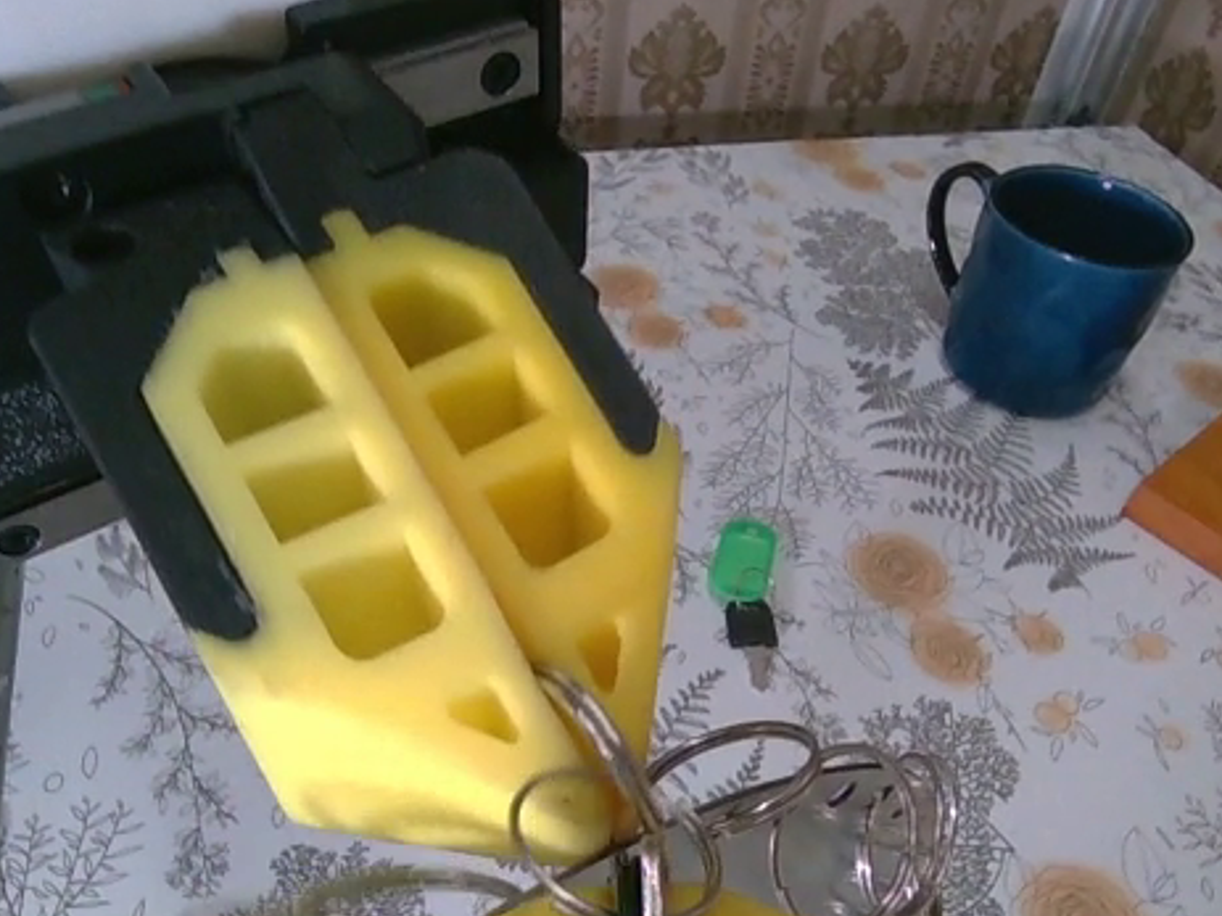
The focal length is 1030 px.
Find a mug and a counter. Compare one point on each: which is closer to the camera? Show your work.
Mug: at (1059, 289), depth: about 43.2 cm
Counter: at (1091, 708), depth: about 37.1 cm
Comparison: 37.1 < 43.2
Closer: counter
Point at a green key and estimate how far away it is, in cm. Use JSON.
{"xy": [745, 568], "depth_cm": 39.3}
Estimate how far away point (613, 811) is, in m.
0.10
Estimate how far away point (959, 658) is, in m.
0.38
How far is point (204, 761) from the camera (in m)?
0.32
